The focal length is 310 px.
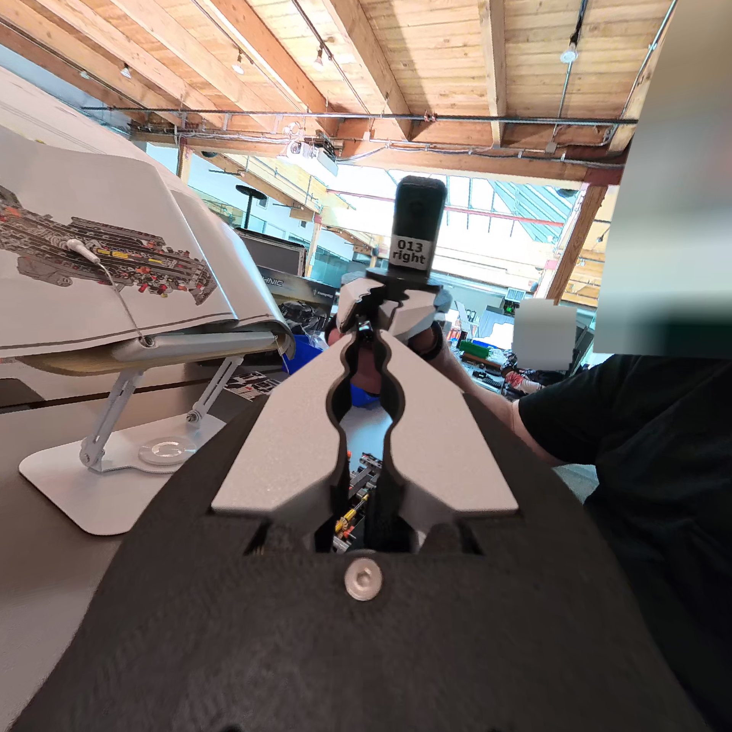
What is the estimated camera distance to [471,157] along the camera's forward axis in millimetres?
4038

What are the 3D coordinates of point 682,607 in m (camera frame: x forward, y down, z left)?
(0.234, 0.184, -0.241)

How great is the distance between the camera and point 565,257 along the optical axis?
3.665 m

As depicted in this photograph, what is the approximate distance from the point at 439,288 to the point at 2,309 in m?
0.308

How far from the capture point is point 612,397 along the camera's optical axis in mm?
401

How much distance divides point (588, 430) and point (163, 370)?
2.509 ft

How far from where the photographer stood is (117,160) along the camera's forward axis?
307 millimetres

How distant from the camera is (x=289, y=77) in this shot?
3761mm

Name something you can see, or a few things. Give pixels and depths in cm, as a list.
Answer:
- black short sleeve [618,412]: 38.4 cm

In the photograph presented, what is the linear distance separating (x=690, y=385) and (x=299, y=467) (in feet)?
1.440

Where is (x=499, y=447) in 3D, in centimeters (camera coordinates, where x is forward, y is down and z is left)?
(7.7, 2.0, -3.3)

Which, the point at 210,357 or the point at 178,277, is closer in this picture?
the point at 178,277

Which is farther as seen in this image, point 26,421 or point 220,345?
point 26,421

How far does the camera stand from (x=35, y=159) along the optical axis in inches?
9.81

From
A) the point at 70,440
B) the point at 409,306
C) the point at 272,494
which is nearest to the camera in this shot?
the point at 272,494

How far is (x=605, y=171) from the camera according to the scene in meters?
3.426

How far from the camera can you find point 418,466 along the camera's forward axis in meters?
0.072

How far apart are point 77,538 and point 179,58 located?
20.194 ft
